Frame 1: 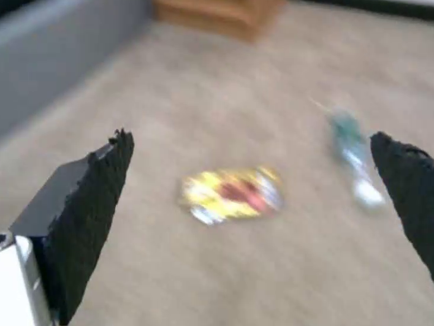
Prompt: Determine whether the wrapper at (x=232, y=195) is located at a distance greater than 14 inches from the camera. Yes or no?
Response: yes

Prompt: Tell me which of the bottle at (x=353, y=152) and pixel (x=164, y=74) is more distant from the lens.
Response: pixel (x=164, y=74)

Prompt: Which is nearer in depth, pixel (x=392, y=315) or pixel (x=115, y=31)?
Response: pixel (x=392, y=315)

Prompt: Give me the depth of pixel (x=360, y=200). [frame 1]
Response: 20.0 inches

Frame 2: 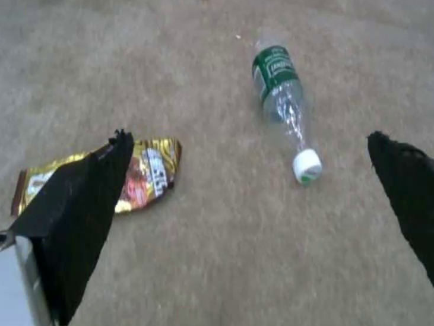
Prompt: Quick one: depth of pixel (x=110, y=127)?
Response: 16.4 inches

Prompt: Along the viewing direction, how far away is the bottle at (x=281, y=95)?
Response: 14.3 inches

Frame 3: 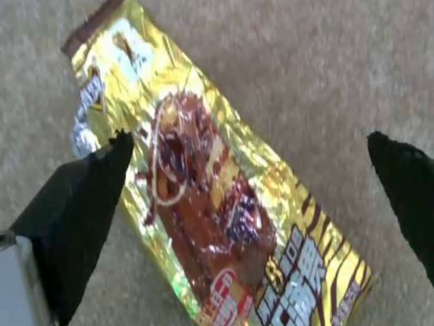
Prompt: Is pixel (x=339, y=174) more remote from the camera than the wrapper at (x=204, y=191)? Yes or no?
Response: yes

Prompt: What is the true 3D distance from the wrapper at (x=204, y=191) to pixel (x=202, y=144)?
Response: 0.7 inches

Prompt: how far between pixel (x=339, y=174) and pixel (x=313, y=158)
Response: 0.6 inches

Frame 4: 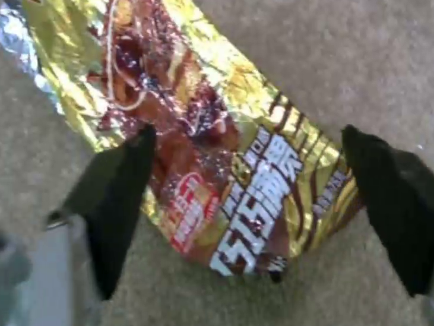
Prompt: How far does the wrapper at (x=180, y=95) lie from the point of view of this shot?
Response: 4.9 inches

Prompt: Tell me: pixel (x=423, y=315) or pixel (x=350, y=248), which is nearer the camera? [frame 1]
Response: pixel (x=423, y=315)

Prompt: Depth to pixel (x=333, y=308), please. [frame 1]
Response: 16.7 inches

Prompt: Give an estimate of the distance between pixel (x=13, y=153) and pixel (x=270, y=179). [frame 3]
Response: 5.5 inches

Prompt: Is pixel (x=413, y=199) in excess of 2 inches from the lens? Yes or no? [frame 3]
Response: yes

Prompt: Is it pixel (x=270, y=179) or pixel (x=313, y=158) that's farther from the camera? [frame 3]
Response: pixel (x=313, y=158)

